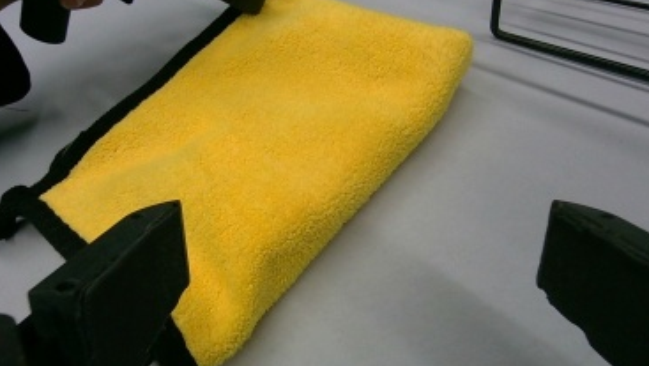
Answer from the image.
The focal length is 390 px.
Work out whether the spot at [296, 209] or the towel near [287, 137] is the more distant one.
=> The towel near [287, 137]
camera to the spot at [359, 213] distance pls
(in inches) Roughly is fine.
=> 7 in
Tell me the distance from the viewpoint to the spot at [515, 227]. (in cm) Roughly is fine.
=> 15 cm
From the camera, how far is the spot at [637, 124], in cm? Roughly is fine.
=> 16 cm
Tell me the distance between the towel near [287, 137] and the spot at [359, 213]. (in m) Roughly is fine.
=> 0.05 m
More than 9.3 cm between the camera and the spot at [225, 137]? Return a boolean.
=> True
